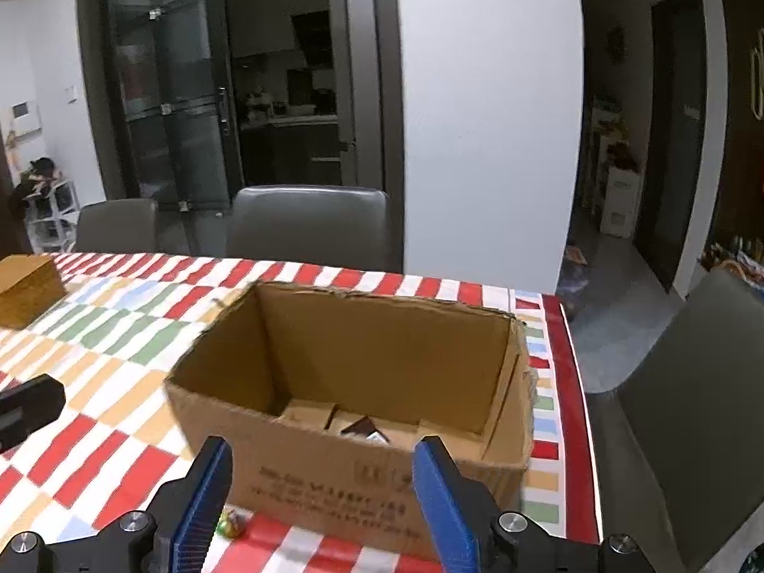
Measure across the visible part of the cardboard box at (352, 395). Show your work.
Physical size ~ 19.3 cm
Opposite edges: (325, 533), (372, 295)
Size in the image = sqrt((372 - 325)**2 + (533 - 295)**2) = 243 px
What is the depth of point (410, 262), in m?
1.448
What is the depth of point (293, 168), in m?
3.398
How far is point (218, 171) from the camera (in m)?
1.658
